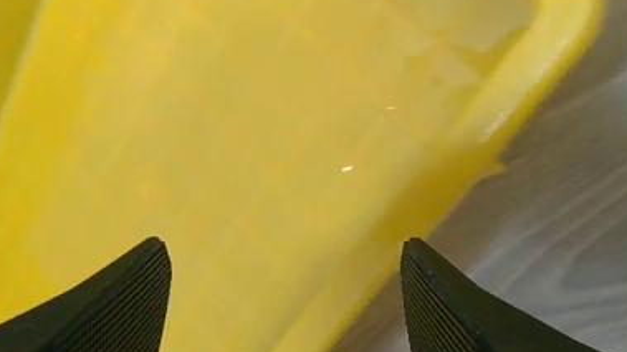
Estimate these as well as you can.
Q: How far off is the yellow tray located at (x=225, y=17) from whoever took this picture?
1. 54.1cm
2. 26.4cm
A: 2
Q: State the lateral offset of the yellow tray located at (x=225, y=17) with respect to the gripper tips.
1. left by 2.8cm
2. right by 2.8cm
A: 1
